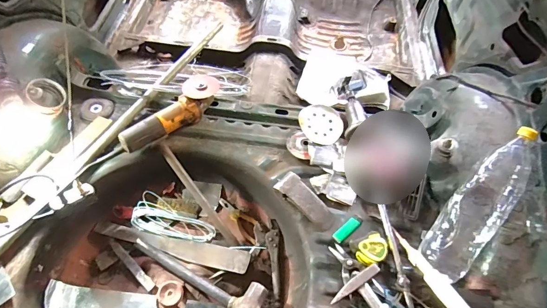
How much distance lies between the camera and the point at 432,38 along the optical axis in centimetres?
154.2

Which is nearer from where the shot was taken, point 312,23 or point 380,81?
point 380,81

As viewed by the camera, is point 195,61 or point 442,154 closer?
point 442,154

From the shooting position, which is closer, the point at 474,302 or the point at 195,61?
the point at 474,302

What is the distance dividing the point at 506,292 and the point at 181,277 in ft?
2.319

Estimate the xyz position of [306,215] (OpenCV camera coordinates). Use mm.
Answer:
(78, 144, 842)

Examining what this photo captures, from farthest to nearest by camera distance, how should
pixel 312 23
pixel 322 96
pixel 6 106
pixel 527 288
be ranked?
pixel 312 23, pixel 322 96, pixel 6 106, pixel 527 288

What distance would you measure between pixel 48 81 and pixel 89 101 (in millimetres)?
148

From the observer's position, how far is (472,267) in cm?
77.8

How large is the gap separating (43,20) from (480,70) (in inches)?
51.99

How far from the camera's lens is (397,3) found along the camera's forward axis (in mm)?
1977

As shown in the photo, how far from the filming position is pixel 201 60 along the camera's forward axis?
59.94 inches

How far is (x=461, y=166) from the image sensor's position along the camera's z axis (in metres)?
0.797

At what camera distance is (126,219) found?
0.976 m

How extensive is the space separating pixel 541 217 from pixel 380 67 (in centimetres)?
95.6

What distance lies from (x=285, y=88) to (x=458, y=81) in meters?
0.647

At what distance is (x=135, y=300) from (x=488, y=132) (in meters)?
0.902

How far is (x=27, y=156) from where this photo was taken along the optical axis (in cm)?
86.0

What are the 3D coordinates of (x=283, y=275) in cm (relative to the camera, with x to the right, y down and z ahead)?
(2.4, 30.7, 90.5)

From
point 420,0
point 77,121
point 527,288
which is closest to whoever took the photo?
point 527,288

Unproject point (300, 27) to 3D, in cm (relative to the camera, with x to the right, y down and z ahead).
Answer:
(14.0, -65.2, 184.9)

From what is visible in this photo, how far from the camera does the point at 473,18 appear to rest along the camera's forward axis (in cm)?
118.5

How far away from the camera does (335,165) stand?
2.930ft
